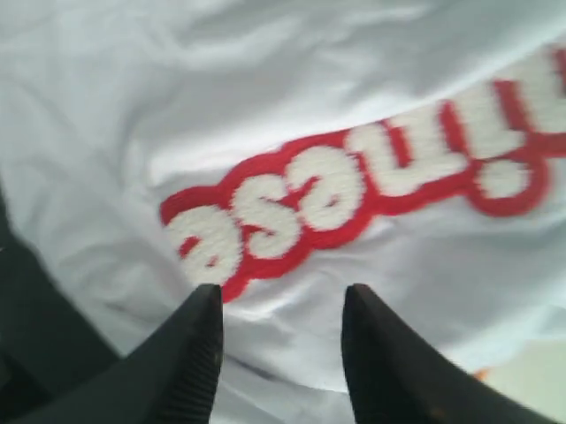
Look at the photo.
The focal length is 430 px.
Give me the depth of the surface at x=90, y=193.
Answer: 23.6 cm
Give me the depth of the surface at x=202, y=392.
Answer: 9.5 cm
Give me the depth of the surface at x=170, y=279.
Answer: 24.1 cm
Give me the depth of the surface at x=123, y=403.
Answer: 6.5 cm
Give me the depth of the surface at x=562, y=381.
Answer: 25.3 cm
Give me the depth of the surface at x=213, y=177.
Answer: 22.7 cm
Compute the depth of the surface at x=466, y=406 in camera coordinates.
Answer: 6.5 cm
